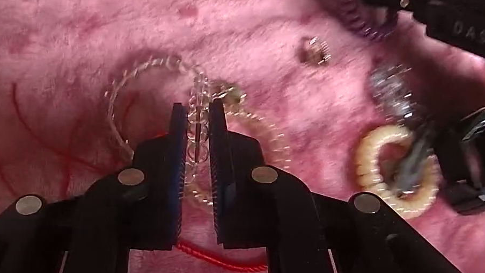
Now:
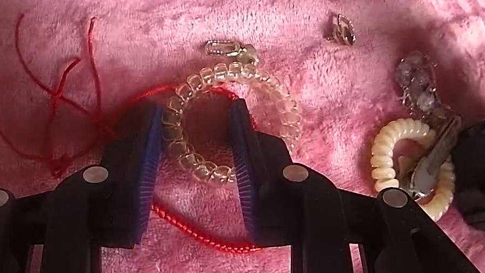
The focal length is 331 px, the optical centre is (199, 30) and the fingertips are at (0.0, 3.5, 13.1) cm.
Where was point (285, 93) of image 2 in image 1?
[272, 123]
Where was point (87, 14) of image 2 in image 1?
[78, 75]
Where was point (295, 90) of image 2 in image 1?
[281, 118]
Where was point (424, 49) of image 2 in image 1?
[394, 56]
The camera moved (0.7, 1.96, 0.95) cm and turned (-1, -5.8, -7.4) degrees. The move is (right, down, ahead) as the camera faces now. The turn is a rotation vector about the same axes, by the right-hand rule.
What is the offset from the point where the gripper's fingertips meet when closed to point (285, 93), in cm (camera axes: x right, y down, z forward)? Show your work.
Same point in image 1: (272, 123)
Lens distortion: too large to triangulate
Depth by eye ≈ 13.8 cm
Right of the camera = (x - centre x) × depth / focal length = (285 - 199) × 13.8 / 331 = 3.6 cm
Down from the camera = (y - centre y) × depth / focal length = (93 - 30) × 13.8 / 331 = 2.6 cm
From the fingertips = (right, down, depth) - fingertips = (3.6, 2.6, 13.8) - (0.0, 3.5, 13.1) = (3.6, -0.9, 0.7) cm
Would closing now pinch that exact spot? maybe
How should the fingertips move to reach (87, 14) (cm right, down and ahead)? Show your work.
Same point in image 1: (78, 75)
Lens distortion: small
Without the rotation = (78, 75) rotated by (1, 5.8, 7.4) degrees = (111, 55)
Disparity in y = 55 - 14 = 41 px
Pixels from centre = 55 - 30 = 25 px
Depth = (focal length × move down - pixels from centre × move ahead) / disparity = (331 × 1.96 - 25 × 0.95) / 41 = (648.76 - 23.75) / 41 = 625.01 / 41 = 15.2 cm
Right of the camera ≈ -5.4 cm
Down from the camera ≈ -0.7 cm
From the fingertips = (right, down, depth) - fingertips = (-5.4, -0.7, 15.2) - (0.0, 3.5, 13.1) = (-5.4, -4.2, 2.1) cm
Would closing now pinch that exact spot? no
